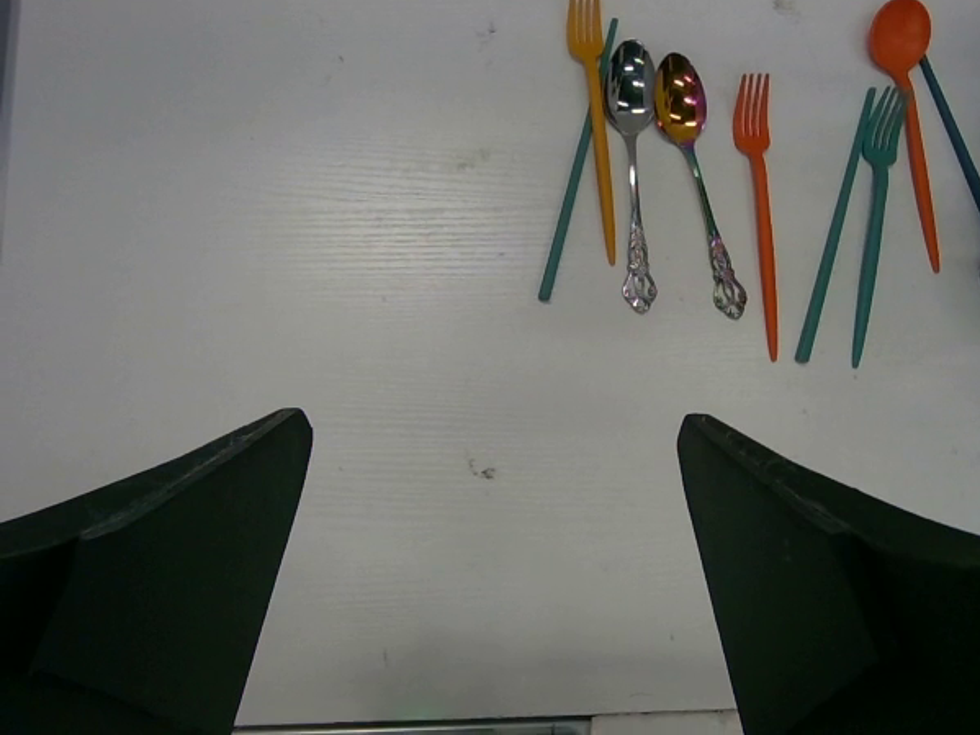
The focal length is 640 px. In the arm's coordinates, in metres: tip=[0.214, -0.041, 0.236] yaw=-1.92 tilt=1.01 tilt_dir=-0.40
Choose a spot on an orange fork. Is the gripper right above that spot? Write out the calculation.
Orange fork: at (593, 97)
Going straight down, the gripper lands at: (477, 432)
Error right in the image: about 0.068 m
Error up in the image: about 0.205 m
Image right, in the arm's axes = (cos(yaw), sin(yaw)) = (cos(-1.92), sin(-1.92)) = (-0.342, -0.940)
Image up, in the arm's axes = (-sin(yaw), cos(yaw)) = (0.940, -0.342)
Move = error right * image right + error up * image up = 0.068 * (-0.342, -0.940) + 0.205 * (0.940, -0.342) = (0.169, -0.134) m
Target = tip + move = (0.214, -0.041) + (0.169, -0.134) = (0.383, -0.175) m
Distance to move = sqrt(0.169^2 + (-0.134)^2) = 0.216 m
Lined up (within 0.02 m)? 0.216 >= 0.02, so no
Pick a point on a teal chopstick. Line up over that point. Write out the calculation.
Teal chopstick: at (835, 228)
Going straight down, the gripper lands at: (477, 432)
Error right in the image: about 0.221 m
Error up in the image: about 0.126 m
Image right, in the arm's axes = (cos(yaw), sin(yaw)) = (cos(-1.92), sin(-1.92)) = (-0.342, -0.940)
Image up, in the arm's axes = (-sin(yaw), cos(yaw)) = (0.940, -0.342)
Move = error right * image right + error up * image up = 0.221 * (-0.342, -0.940) + 0.126 * (0.940, -0.342) = (0.043, -0.251) m
Target = tip + move = (0.214, -0.041) + (0.043, -0.251) = (0.257, -0.292) m
Distance to move = sqrt(0.043^2 + (-0.251)^2) = 0.255 m
Lined up before moving (within 0.02 m)? 0.255 >= 0.02, so no
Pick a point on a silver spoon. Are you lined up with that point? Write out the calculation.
Silver spoon: at (633, 146)
Going straight down, the gripper lands at: (477, 432)
Error right in the image: about 0.094 m
Error up in the image: about 0.175 m
Image right, in the arm's axes = (cos(yaw), sin(yaw)) = (cos(-1.92), sin(-1.92)) = (-0.342, -0.940)
Image up, in the arm's axes = (-sin(yaw), cos(yaw)) = (0.940, -0.342)
Move = error right * image right + error up * image up = 0.094 * (-0.342, -0.940) + 0.175 * (0.940, -0.342) = (0.132, -0.148) m
Target = tip + move = (0.214, -0.041) + (0.132, -0.148) = (0.346, -0.189) m
Distance to move = sqrt(0.132^2 + (-0.148)^2) = 0.198 m
Lined up (within 0.02 m)? 0.198 >= 0.02, so no
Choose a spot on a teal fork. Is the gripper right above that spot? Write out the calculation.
Teal fork: at (876, 195)
Going straight down, the gripper lands at: (477, 432)
Error right in the image: about 0.249 m
Error up in the image: about 0.148 m
Image right, in the arm's axes = (cos(yaw), sin(yaw)) = (cos(-1.92), sin(-1.92)) = (-0.342, -0.940)
Image up, in the arm's axes = (-sin(yaw), cos(yaw)) = (0.940, -0.342)
Move = error right * image right + error up * image up = 0.249 * (-0.342, -0.940) + 0.148 * (0.940, -0.342) = (0.054, -0.285) m
Target = tip + move = (0.214, -0.041) + (0.054, -0.285) = (0.268, -0.326) m
Distance to move = sqrt(0.054^2 + (-0.285)^2) = 0.290 m
Lined up (within 0.02 m)? 0.290 >= 0.02, so no
